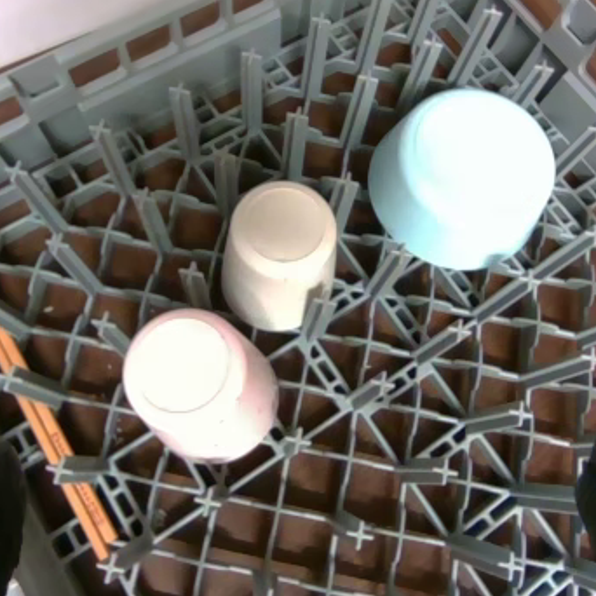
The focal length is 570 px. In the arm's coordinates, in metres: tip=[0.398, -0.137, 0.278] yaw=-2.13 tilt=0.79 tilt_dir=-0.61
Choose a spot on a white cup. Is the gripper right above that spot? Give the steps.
White cup: at (199, 375)
Spot straight below the gripper: (269, 496)
Error right in the picture ≈ -0.034 m
Error up in the picture ≈ 0.051 m
Picture right, in the arm's axes = (cos(yaw), sin(yaw)) = (cos(-2.13), sin(-2.13)) = (-0.531, -0.848)
Picture up, in the arm's axes = (-sin(yaw), cos(yaw)) = (0.848, -0.531)
Move = error right * picture right + error up * picture up = -0.034 * (-0.531, -0.848) + 0.051 * (0.848, -0.531) = (0.061, 0.002) m
New position = tip + move = (0.398, -0.137) + (0.061, 0.002) = (0.459, -0.135) m
Distance to move = sqrt(0.061^2 + 0.002^2) = 0.061 m
Lined up (within 0.02 m)? 0.061 >= 0.02, so no
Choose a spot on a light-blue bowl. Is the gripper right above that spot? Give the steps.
Light-blue bowl: at (462, 161)
Spot straight below the gripper: (269, 496)
Error right in the picture ≈ 0.109 m
Error up in the picture ≈ 0.187 m
Picture right, in the arm's axes = (cos(yaw), sin(yaw)) = (cos(-2.13), sin(-2.13)) = (-0.531, -0.848)
Picture up, in the arm's axes = (-sin(yaw), cos(yaw)) = (0.848, -0.531)
Move = error right * picture right + error up * picture up = 0.109 * (-0.531, -0.848) + 0.187 * (0.848, -0.531) = (0.101, -0.192) m
New position = tip + move = (0.398, -0.137) + (0.101, -0.192) = (0.499, -0.329) m
Distance to move = sqrt(0.101^2 + (-0.192)^2) = 0.217 m
Lined up (within 0.02 m)? 0.217 >= 0.02, so no
